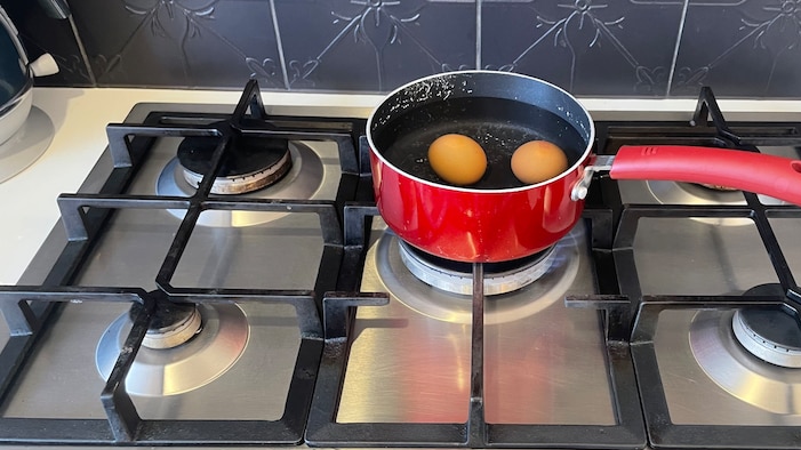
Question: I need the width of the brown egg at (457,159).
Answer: 4.6 cm.

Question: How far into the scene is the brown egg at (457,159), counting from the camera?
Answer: 84.4 cm.

